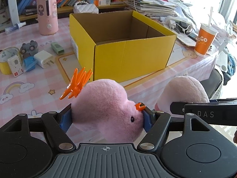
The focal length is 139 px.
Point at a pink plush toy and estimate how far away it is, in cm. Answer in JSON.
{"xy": [105, 103], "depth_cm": 11.0}
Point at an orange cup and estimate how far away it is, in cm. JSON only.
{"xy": [205, 41], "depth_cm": 46.2}
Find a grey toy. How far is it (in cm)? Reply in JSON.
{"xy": [29, 50], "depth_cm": 36.6}
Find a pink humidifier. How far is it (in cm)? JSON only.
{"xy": [47, 14], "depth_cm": 46.5}
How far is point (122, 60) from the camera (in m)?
0.299
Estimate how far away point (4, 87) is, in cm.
29.2
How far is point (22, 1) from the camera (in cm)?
58.5
